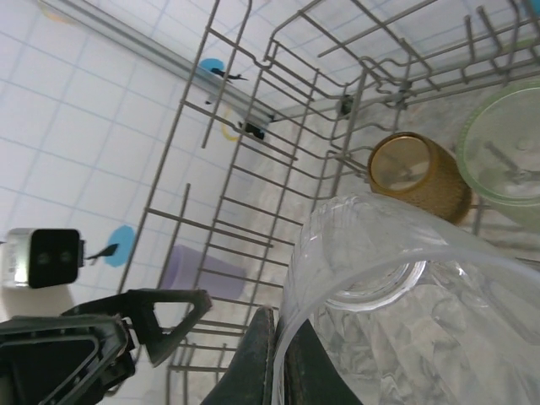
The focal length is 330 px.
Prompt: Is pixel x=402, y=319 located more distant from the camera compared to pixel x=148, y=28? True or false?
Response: False

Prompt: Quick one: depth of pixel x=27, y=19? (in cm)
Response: 53.6 cm

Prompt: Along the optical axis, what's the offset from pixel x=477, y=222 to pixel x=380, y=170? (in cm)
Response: -3.8 cm

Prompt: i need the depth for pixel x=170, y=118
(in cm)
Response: 67.0 cm

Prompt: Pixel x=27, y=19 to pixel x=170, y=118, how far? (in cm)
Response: 26.8 cm

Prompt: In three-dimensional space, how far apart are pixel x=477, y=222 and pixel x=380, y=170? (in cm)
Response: 11.1 cm

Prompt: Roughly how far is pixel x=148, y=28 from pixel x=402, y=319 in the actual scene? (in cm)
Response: 62.7 cm

